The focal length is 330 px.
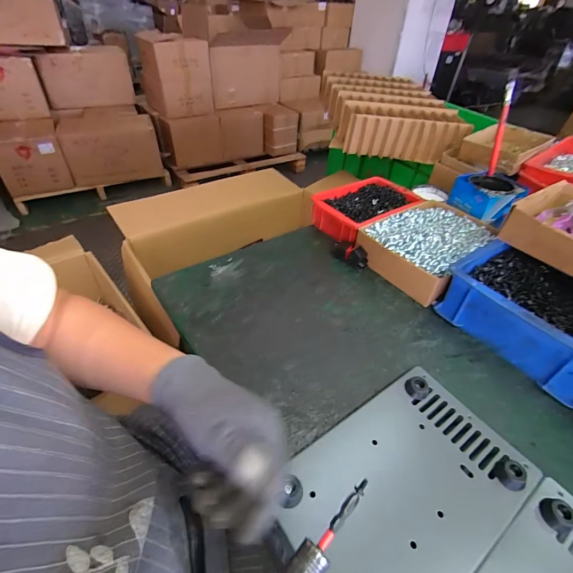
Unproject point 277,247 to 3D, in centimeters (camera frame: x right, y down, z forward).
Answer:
(-1.7, -7.1, 59.5)

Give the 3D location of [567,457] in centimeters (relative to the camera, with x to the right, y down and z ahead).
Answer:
(29.3, 17.8, 34.3)

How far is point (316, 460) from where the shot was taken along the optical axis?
31.6 cm

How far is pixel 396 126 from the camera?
2.755 feet

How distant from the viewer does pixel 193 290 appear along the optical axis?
0.50 meters

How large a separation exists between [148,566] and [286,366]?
22.0 centimetres

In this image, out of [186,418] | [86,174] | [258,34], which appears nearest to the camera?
[186,418]

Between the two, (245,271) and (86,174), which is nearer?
(245,271)

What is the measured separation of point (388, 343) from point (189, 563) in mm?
323

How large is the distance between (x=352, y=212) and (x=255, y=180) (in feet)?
1.65

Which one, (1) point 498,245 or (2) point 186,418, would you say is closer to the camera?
(2) point 186,418

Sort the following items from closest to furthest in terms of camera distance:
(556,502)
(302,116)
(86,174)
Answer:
(556,502) → (86,174) → (302,116)

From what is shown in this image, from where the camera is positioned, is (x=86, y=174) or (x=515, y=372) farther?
(x=86, y=174)

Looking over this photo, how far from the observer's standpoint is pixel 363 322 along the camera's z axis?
0.47 meters

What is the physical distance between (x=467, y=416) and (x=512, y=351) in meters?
0.12

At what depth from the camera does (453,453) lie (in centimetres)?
32.7

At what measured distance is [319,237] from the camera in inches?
24.83

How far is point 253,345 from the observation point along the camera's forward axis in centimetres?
42.7

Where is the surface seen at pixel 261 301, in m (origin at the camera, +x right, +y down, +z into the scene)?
(-0.037, 0.022, 0.485)

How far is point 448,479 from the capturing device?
30.9 centimetres

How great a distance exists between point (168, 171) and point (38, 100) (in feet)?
2.69

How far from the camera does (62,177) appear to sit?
1.93 metres

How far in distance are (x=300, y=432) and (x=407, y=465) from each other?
10.8cm
